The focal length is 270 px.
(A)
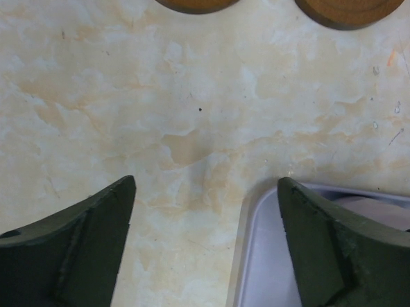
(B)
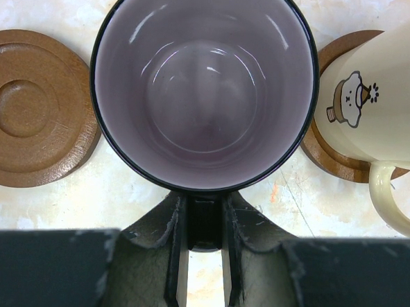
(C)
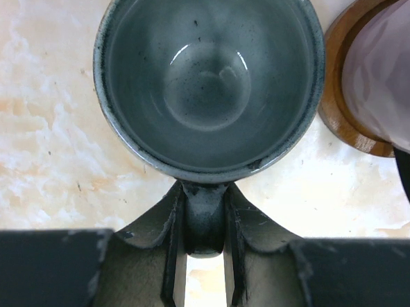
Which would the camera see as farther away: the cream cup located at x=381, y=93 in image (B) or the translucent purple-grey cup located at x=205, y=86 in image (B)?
The translucent purple-grey cup.
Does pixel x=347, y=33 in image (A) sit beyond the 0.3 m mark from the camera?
No.
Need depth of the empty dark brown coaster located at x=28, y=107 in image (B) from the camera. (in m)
About 0.191 m.
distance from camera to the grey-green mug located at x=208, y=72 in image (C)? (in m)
About 0.126 m.
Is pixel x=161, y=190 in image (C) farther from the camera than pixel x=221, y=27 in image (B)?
Yes.
